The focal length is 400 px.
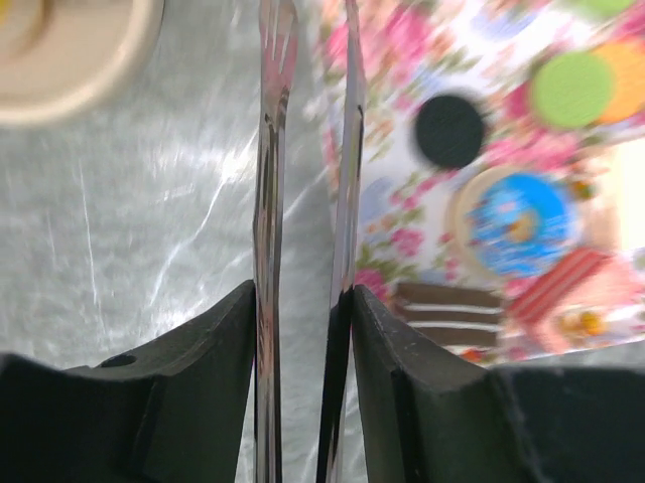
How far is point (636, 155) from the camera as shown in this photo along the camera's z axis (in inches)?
8.94

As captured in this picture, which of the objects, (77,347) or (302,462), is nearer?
(77,347)

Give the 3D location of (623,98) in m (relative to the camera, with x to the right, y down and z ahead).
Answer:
(0.185, -0.090, 0.239)

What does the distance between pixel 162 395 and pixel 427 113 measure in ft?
0.726

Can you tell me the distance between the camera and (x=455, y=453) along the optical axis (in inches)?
1.76

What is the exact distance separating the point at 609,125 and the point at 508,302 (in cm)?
13.2

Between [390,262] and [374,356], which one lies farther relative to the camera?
[390,262]

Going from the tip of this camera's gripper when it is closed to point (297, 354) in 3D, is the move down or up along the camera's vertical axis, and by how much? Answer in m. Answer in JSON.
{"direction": "down", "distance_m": 0.057}

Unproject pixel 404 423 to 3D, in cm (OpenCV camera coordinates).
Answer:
(1.2, 2.6, 5.6)

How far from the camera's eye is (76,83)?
8.66 inches

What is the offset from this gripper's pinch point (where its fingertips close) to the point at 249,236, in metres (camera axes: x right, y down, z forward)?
(-0.040, -0.022, 0.102)

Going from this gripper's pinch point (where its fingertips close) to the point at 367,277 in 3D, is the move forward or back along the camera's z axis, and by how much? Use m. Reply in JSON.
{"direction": "forward", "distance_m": 0.108}

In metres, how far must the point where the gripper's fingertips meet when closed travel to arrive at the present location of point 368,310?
0.042

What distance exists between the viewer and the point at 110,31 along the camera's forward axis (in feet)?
0.713

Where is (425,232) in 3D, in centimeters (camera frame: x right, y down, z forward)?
(6.7, -0.7, 25.4)

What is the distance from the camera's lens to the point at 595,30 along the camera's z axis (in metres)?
0.242

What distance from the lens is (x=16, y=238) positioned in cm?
24.2

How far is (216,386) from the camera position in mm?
89

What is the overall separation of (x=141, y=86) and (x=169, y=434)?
0.227 m

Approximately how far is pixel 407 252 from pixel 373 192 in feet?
0.146

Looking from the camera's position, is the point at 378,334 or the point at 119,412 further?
the point at 378,334

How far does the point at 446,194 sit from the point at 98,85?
21.5 centimetres

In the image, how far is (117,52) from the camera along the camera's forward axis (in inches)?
8.50

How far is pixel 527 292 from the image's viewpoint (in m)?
0.246

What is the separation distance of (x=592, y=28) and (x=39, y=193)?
35.5 cm

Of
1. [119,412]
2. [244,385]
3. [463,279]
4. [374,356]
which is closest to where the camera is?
[119,412]

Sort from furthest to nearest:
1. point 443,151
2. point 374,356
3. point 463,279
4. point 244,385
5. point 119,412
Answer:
1. point 463,279
2. point 443,151
3. point 244,385
4. point 374,356
5. point 119,412
